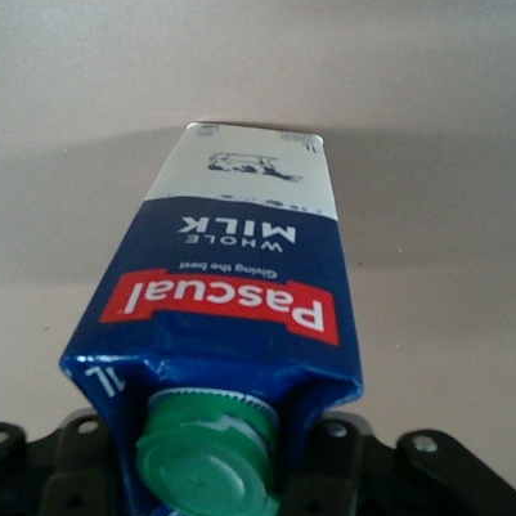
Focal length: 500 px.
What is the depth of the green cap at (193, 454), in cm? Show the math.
Physical size ≈ 2.7 cm
Endpoints: (138, 454), (270, 454)
Apparent size = 270 - 138 = 132 px
Distance = focal length · physical size / apparent size = 500 · 2.7 / 132 = 10.2 cm
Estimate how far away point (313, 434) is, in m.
0.114
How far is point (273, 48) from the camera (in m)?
0.251
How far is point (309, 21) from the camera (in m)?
0.245
